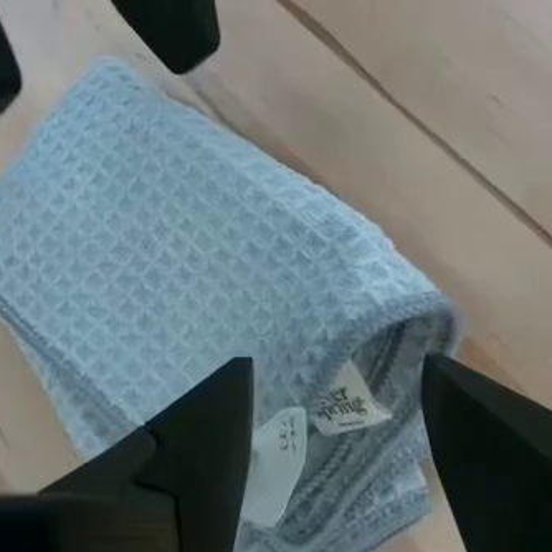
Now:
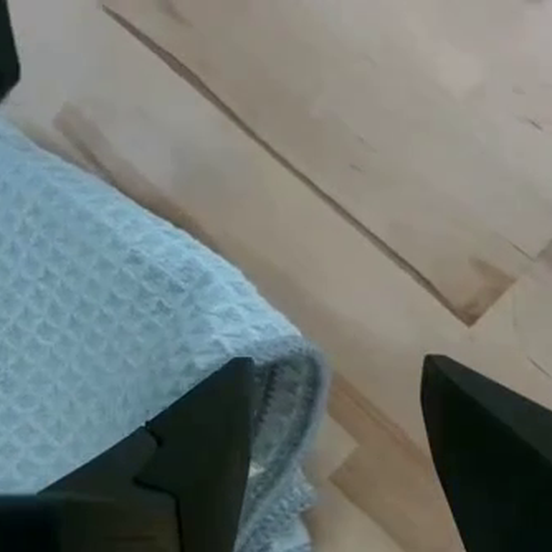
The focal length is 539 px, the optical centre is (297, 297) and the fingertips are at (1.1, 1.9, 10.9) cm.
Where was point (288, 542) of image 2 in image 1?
[410, 484]
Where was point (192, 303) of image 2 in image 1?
[335, 256]
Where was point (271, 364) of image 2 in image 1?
[409, 318]
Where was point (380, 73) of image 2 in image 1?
[523, 34]
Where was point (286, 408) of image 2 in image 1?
[413, 361]
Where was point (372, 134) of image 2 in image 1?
[511, 97]
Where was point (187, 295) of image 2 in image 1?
[329, 248]
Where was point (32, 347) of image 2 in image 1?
[170, 291]
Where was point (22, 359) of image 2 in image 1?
[161, 301]
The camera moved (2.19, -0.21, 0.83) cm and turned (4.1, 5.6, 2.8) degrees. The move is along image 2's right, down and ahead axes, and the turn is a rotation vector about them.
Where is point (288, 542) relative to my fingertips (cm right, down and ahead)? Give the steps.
Same point in image 1: (410, 484)
Lens distortion: small
Without the rotation = (410, 484) rotated by (-4.1, -5.6, -2.8) degrees = (368, 520)
Disparity in x = 368 - 288 = 80 px
Pixels from centre = 368 - 297 = 71 px
Depth = (focal length * move right - pixels from centre * move ahead) / disparity = (539 * 2.19 - 71 * 0.83) / 80 = (1180.41 - 58.93) / 80 = 1121.48 / 80 = 14.0 cm
Right of the camera = (x - centre x) * depth / focal length = (288 - 297) * 14.0 / 539 = -0.2 cm
Down from the camera = (y - centre y) * depth / focal length = (542 - 297) * 14.0 / 539 = 6.4 cm
From the fingertips = (right, down, depth) - fingertips = (-0.2, 6.4, 14.0) - (1.1, 1.9, 10.9) = (-1.3, 4.5, 3.1) cm
Would the fingertips close on that exact spot? no
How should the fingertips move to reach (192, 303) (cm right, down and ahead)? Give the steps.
Same point in image 1: (335, 256)
Lens distortion: small
Without the rotation = (335, 256) rotated by (-4.1, -5.6, -2.8) degrees = (281, 294)
Disparity in x = 281 - 192 = 89 px
Pixels from centre = 281 - 297 = -16 px
Depth = (focal length * move right - pixels from centre * move ahead) / disparity = (539 * 2.19 - (-16) * 0.83) / 89 = (1180.41 - (-13.28)) / 89 = 1193.69 / 89 = 13.4 cm
Right of the camera = (x - centre x) * depth / focal length = (192 - 297) * 13.4 / 539 = -2.6 cm
Down from the camera = (y - centre y) * depth / focal length = (303 - 297) * 13.4 / 539 = 0.1 cm
From the fingertips = (right, down, depth) - fingertips = (-2.6, 0.1, 13.4) - (1.1, 1.9, 10.9) = (-3.7, -1.8, 2.5) cm
Would the fingertips close on that exact spot? no
